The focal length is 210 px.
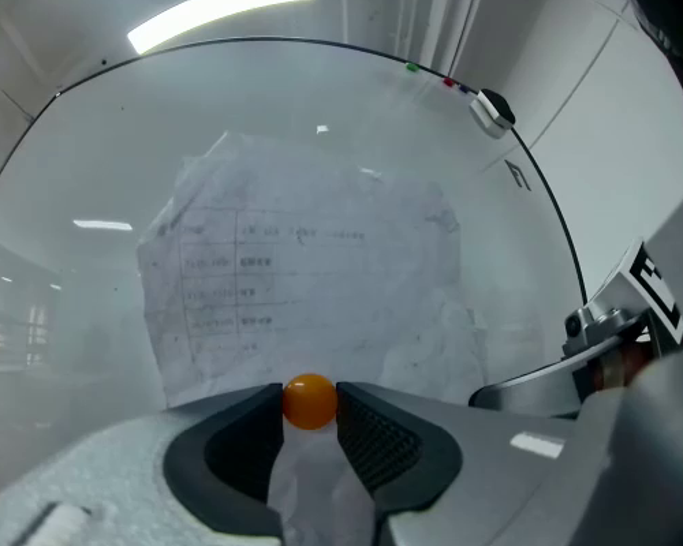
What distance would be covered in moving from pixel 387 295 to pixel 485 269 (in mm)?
127

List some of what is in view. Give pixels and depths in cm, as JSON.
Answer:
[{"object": "small orange ball", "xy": [310, 401], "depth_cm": 9.3}]

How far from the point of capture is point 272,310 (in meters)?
0.13

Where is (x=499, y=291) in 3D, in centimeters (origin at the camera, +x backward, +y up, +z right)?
(-19.6, -1.7, 16.7)

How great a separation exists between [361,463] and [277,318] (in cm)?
9.3

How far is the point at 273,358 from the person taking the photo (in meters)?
0.12

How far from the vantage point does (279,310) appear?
12.9 centimetres

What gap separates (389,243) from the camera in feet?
0.55

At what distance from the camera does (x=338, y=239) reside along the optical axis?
0.15 metres

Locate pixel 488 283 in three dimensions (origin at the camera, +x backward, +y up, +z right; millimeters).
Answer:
(-194, -9, 151)

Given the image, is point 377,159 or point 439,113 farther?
point 439,113

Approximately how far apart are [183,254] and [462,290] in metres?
0.23

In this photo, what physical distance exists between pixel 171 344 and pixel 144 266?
0.06m

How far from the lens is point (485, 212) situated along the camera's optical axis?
0.757 ft

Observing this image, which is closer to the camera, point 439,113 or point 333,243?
point 333,243

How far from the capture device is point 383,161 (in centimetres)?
20.7

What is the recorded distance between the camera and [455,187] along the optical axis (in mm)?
228
